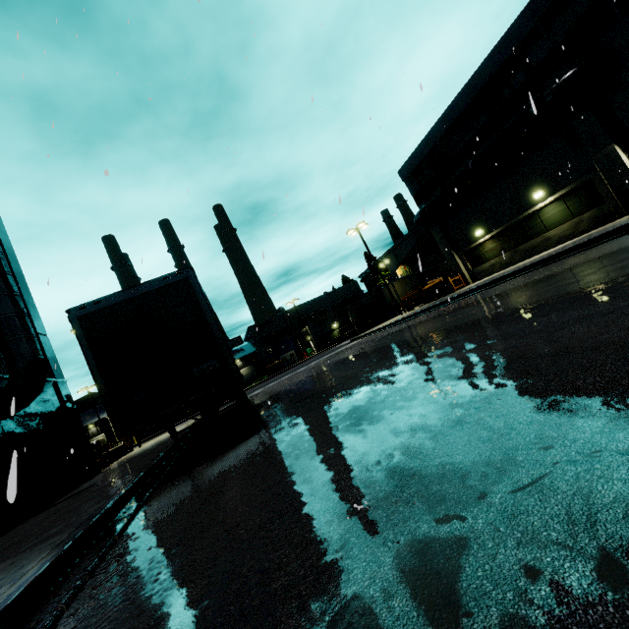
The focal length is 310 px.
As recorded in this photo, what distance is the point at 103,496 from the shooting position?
6582mm

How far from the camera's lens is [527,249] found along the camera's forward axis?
19.5 metres

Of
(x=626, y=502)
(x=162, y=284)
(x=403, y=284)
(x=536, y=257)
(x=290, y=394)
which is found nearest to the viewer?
(x=626, y=502)

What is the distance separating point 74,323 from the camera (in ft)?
21.2

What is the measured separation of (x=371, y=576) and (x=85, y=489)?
12399 millimetres

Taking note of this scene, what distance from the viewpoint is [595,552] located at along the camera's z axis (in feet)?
3.68

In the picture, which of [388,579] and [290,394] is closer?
[388,579]

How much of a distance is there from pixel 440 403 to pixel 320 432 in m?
1.82

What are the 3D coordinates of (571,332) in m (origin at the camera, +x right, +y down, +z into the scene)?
(2.85, 0.20, 3.49)

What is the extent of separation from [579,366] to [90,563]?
5.23m

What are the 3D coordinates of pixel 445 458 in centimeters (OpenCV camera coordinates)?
(92, 101, 221)

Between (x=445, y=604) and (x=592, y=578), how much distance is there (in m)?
0.51

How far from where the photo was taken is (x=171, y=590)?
2.25m

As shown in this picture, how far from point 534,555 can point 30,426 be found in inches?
646

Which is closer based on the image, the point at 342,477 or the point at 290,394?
the point at 342,477

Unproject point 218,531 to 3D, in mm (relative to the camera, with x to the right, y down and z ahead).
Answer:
(-866, 1960, 2844)

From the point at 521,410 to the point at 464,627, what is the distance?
5.48ft

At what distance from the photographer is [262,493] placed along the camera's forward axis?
321 cm

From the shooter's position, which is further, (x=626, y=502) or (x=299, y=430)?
(x=299, y=430)

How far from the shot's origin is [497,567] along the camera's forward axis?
1243 millimetres

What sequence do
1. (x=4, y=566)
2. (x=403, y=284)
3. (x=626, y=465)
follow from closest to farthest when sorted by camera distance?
(x=626, y=465)
(x=4, y=566)
(x=403, y=284)

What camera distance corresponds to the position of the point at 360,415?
14.2 feet

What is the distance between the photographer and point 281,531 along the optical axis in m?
2.31
